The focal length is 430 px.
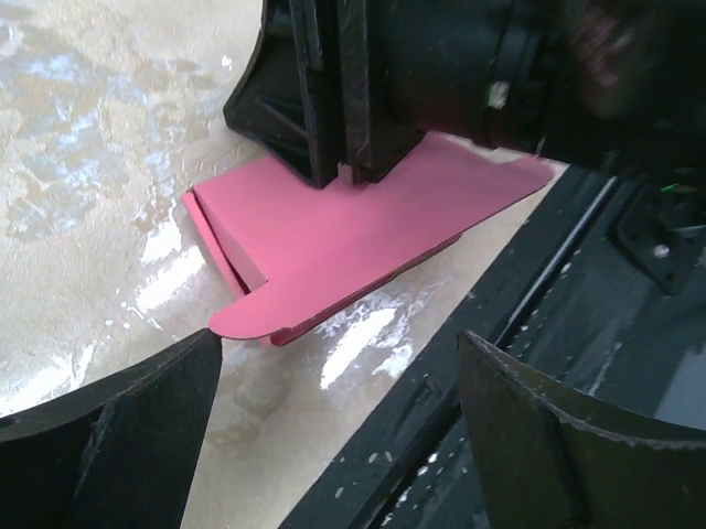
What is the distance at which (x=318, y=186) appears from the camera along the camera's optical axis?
185 millimetres

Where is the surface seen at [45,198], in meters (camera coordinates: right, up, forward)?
(-0.148, 0.033, 0.201)

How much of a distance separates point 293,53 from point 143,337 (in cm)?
14.5

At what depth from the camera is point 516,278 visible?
11.06 inches

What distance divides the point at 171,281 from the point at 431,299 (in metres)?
0.14

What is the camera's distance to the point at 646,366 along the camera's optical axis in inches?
11.48

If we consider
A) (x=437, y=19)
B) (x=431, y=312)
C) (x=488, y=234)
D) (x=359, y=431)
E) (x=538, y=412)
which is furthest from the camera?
(x=488, y=234)

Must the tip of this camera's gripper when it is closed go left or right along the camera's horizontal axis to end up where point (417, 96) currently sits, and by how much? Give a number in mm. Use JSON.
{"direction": "right", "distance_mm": 28}

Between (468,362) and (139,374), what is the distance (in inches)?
3.47

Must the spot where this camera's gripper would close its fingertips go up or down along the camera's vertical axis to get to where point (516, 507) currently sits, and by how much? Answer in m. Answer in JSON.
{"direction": "down", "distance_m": 0.027}

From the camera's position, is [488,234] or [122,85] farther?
[488,234]

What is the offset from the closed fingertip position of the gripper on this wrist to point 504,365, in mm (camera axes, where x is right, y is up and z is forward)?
(44, 0, -42)

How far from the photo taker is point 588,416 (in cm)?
7.6

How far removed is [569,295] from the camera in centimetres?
28.8

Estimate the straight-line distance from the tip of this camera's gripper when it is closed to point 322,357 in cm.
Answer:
8.6

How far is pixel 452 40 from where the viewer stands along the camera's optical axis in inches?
5.09

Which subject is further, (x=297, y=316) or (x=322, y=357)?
(x=322, y=357)

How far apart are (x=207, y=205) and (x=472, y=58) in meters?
0.13

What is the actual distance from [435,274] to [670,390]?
0.19 meters

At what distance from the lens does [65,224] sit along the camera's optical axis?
0.20 meters

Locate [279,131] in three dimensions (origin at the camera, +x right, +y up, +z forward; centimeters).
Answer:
(-3.8, 6.4, 20.1)

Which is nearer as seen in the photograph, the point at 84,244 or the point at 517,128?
the point at 517,128

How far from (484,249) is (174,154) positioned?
0.627ft

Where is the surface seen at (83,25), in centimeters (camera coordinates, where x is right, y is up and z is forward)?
(-14.4, 12.6, 22.1)

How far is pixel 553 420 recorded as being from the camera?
0.247 ft

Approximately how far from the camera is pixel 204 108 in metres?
0.23

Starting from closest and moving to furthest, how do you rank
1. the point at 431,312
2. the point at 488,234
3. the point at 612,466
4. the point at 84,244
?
the point at 612,466 → the point at 84,244 → the point at 431,312 → the point at 488,234
